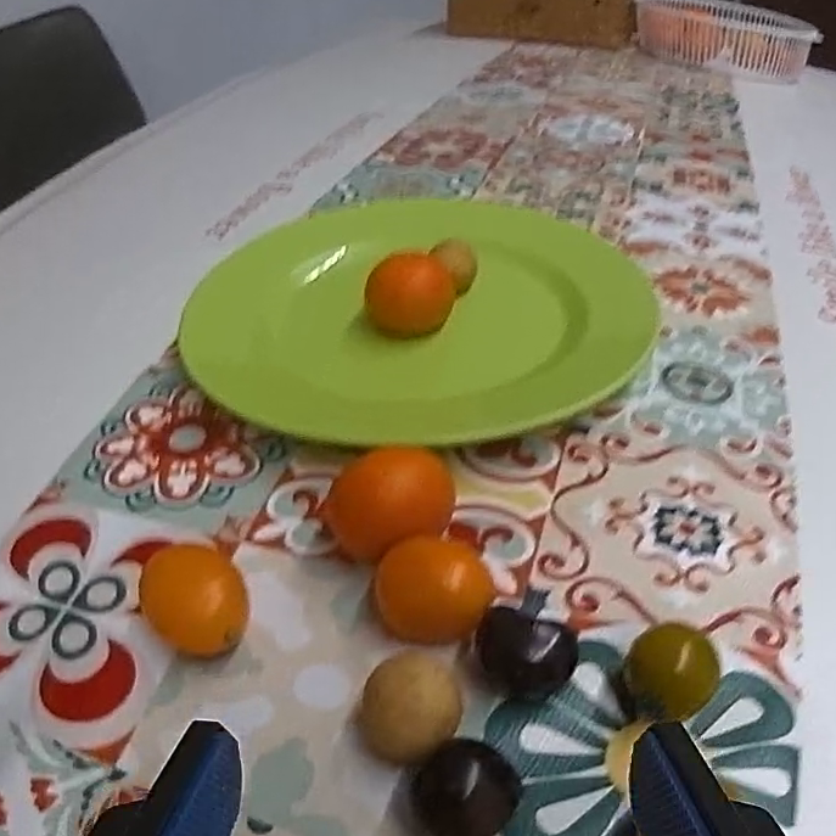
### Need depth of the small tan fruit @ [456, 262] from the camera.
33.9 centimeters

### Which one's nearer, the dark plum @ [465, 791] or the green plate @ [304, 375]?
The dark plum

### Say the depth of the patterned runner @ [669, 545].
24.8 centimeters

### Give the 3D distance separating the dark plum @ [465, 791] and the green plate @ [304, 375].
19.9 centimeters

